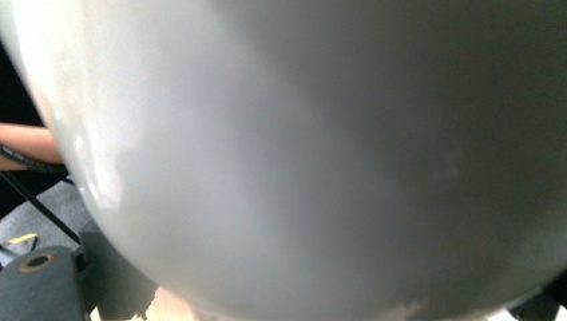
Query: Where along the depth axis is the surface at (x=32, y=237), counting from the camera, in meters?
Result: about 1.35 m
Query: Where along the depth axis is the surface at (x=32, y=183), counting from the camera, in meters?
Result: about 1.40 m
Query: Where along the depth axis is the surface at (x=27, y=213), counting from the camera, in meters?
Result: about 1.52 m
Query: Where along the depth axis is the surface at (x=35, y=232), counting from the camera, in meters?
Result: about 1.39 m
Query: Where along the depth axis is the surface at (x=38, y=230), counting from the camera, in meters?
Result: about 1.40 m
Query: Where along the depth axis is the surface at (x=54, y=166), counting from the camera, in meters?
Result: about 0.37 m
